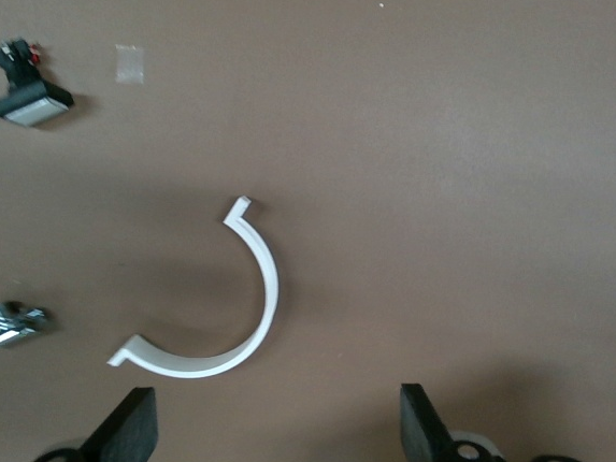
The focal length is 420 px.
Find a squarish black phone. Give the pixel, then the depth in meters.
not in view

How far is the white curved strip at [270, 306] to the point at [74, 418] in meters? A rough figure will do. Just the number.
0.23

